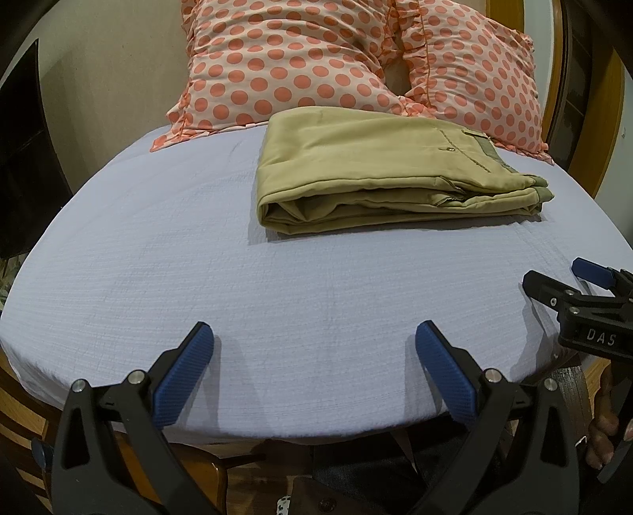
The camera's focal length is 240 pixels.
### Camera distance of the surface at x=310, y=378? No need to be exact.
101 mm.

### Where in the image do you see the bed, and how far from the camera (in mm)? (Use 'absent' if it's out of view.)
x=119, y=254, 153 mm

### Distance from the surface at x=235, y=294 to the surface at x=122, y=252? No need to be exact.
118 mm.

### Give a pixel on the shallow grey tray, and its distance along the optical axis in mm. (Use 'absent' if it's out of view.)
absent

